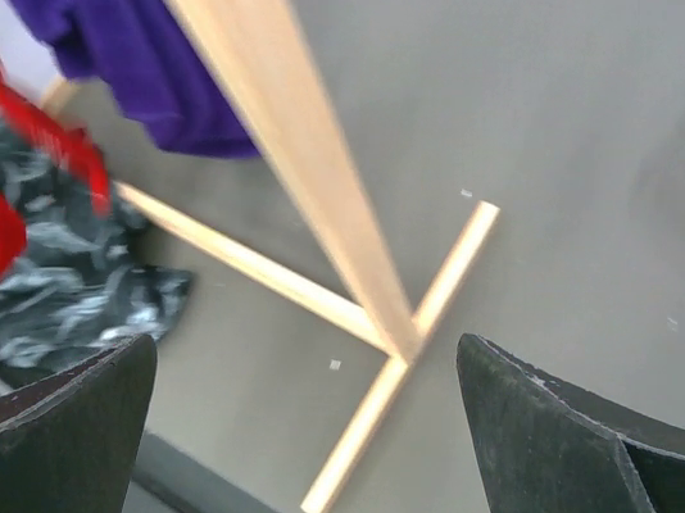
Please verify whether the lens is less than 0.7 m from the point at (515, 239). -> Yes
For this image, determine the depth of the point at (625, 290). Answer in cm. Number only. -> 37.3
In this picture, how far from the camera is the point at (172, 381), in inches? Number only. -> 17.2
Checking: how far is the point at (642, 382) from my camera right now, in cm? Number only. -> 34.3
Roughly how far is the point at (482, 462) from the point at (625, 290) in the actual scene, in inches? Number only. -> 11.8
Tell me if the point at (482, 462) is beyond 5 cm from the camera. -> Yes
